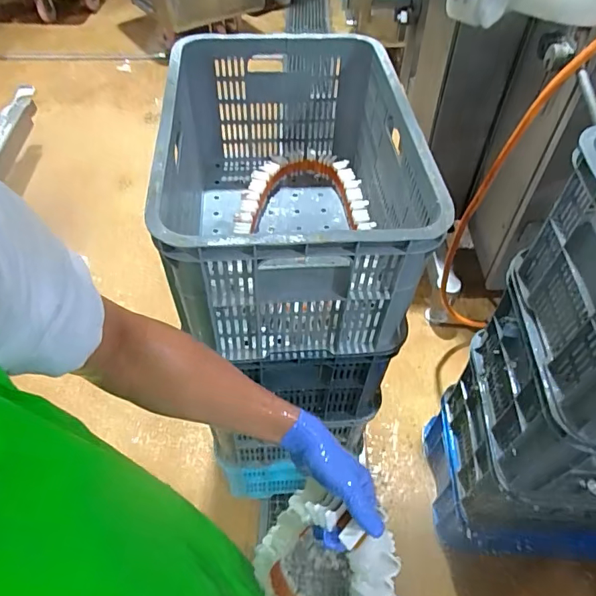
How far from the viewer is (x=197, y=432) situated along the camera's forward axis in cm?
144.2

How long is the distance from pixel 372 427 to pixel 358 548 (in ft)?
3.420

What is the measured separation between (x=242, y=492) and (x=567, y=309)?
1034 millimetres

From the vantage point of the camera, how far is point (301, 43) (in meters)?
0.853

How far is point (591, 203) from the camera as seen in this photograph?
0.600 m

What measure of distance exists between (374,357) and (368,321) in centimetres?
6.7

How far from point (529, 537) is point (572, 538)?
0.087 m

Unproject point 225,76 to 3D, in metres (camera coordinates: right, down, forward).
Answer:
(-0.137, -0.419, 0.884)

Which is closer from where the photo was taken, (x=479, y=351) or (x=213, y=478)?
(x=479, y=351)

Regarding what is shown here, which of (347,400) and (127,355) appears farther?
(347,400)

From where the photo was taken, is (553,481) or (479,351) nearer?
(553,481)

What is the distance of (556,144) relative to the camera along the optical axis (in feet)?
3.731

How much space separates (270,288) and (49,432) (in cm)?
35.2

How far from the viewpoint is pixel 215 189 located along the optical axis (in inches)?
37.75

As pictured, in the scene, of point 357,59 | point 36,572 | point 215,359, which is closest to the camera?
point 36,572

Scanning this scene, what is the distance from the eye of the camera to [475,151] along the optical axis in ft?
5.409

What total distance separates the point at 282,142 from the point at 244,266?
1.685ft

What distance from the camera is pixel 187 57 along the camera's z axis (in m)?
0.837

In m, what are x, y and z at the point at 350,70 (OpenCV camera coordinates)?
(0.099, -0.428, 0.880)

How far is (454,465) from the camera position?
44.69 inches

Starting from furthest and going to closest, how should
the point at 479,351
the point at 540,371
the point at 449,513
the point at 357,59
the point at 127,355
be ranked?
the point at 449,513, the point at 479,351, the point at 357,59, the point at 540,371, the point at 127,355

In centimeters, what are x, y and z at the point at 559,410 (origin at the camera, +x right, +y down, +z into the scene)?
(36.9, 15.9, 65.9)

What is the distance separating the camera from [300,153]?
101.2 cm
